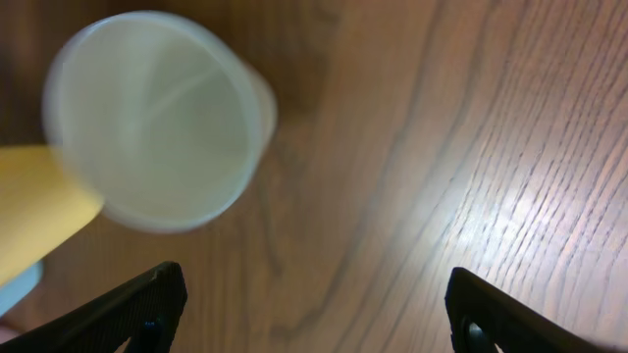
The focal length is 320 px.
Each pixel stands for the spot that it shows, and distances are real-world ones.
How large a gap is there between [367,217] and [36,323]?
271 mm

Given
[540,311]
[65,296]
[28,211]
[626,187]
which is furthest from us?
[65,296]

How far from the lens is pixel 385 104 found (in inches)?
7.15

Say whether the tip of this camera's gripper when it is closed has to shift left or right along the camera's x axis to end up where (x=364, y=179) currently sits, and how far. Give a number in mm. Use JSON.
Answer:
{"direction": "right", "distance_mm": 33}

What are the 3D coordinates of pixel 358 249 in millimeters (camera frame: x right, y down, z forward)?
(31, 48, 207)

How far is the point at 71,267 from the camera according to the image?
23.1 centimetres

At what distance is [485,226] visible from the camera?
195 millimetres

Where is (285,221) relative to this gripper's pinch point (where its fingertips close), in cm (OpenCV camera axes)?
(-1.7, -0.5, 11.1)

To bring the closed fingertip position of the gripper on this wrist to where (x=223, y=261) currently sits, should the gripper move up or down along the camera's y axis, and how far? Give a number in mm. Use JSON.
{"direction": "down", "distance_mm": 24}

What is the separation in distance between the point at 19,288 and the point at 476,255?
1.012 ft

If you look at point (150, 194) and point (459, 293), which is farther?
point (150, 194)

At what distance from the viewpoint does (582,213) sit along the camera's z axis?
0.19 metres

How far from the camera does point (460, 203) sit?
19.3cm

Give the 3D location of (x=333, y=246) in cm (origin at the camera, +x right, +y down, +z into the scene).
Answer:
(1.4, 4.7, 20.8)

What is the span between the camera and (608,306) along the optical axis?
20.2 cm

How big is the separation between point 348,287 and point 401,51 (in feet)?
0.50

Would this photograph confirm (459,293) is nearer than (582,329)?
Yes

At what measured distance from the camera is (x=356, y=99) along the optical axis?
182 millimetres

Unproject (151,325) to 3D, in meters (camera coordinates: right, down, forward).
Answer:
(-0.039, 0.037, 0.078)

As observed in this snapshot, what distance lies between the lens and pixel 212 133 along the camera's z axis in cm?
19.5

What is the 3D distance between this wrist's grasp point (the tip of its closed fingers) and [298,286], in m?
0.13

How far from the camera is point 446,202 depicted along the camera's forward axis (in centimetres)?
19.3

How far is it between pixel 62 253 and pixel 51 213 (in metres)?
0.08

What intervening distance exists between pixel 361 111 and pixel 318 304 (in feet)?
0.44

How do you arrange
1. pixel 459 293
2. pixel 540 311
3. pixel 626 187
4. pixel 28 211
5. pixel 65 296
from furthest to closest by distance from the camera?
1. pixel 65 296
2. pixel 540 311
3. pixel 626 187
4. pixel 28 211
5. pixel 459 293

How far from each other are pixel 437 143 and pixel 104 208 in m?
0.22
